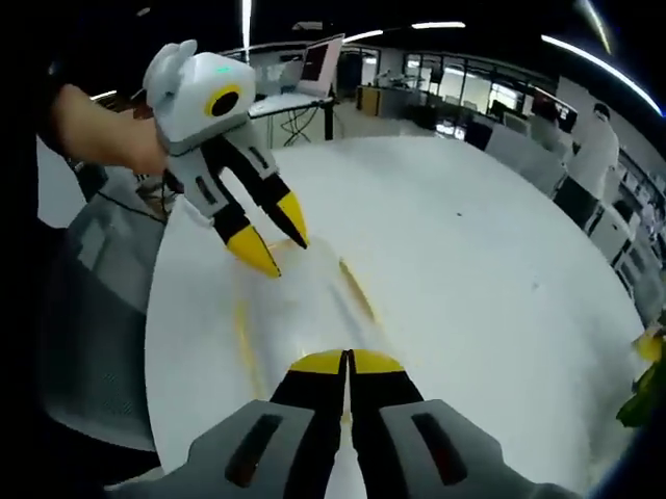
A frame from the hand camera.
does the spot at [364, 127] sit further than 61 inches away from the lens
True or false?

true

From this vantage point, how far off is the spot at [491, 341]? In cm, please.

around 22.2 centimetres

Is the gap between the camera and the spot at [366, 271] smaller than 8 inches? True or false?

false

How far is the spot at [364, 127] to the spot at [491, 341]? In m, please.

around 4.262 metres

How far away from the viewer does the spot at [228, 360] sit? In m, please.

around 0.204 metres

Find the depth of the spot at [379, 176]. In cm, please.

around 50.4 centimetres

